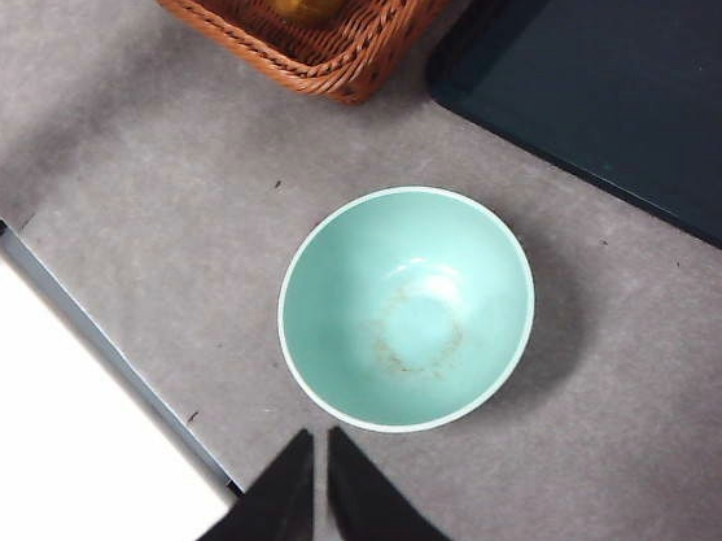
(1) Is the bowl more than 9 centimeters in width? Answer yes or no.
Solution: yes
(2) Distance between the bowl near column 406, row 299 and the basket near column 340, row 61 please
[centimeters] Round it. Tell me briefly.
Solution: approx 13 centimeters
(3) How much distance separates the camera from the basket in centimeters? Round it. Tell me briefly.
Solution: Looks like 32 centimeters.
(4) Checking: how far is the bowl from my camera right now in centimeters? Round it. Answer in a sentence.
Solution: It's roughly 33 centimeters from the lens.
